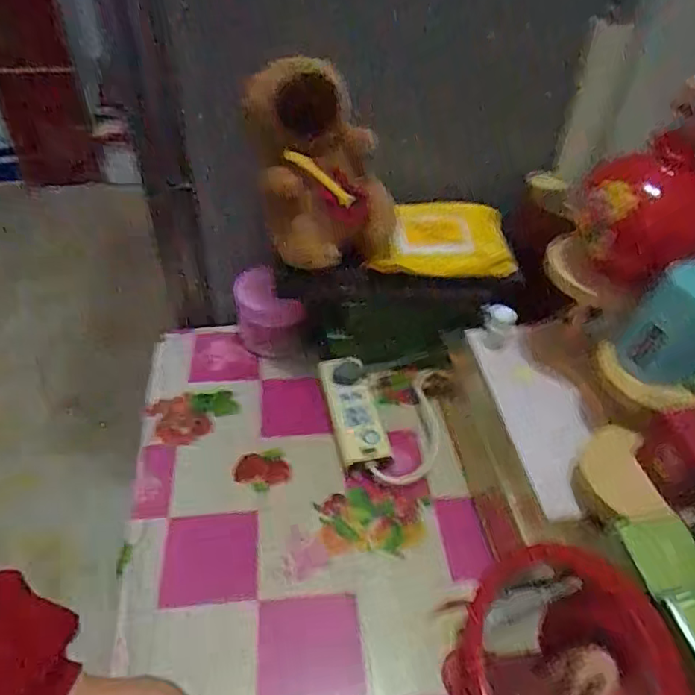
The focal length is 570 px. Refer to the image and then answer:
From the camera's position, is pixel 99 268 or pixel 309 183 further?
pixel 99 268

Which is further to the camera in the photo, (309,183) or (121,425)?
(121,425)

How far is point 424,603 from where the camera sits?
568 mm

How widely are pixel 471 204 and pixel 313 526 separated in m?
0.431

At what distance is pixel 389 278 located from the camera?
688 mm

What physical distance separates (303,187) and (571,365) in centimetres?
37.5

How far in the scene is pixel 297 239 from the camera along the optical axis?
0.673m

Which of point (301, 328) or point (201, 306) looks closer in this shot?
point (301, 328)

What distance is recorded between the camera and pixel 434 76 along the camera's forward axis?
511mm

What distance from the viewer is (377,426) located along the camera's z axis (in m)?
0.666

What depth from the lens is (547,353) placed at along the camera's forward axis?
684 mm

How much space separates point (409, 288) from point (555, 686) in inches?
17.02

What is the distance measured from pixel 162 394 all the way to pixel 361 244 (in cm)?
31.9

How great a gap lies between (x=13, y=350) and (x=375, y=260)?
1.521 feet

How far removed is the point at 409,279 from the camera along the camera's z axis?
69.2 centimetres

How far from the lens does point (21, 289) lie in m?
0.648

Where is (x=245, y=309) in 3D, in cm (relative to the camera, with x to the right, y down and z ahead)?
(-13.8, -5.1, 76.9)

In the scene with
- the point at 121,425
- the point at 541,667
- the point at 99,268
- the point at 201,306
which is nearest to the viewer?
the point at 541,667

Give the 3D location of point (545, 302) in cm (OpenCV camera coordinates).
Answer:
(24.3, -5.5, 69.5)

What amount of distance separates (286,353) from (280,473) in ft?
0.613

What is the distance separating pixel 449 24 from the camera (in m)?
0.429

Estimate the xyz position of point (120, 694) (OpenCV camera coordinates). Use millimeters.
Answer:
(-146, 223, 364)

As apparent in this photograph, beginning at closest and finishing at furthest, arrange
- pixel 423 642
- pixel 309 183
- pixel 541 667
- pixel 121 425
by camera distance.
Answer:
pixel 541 667, pixel 423 642, pixel 309 183, pixel 121 425
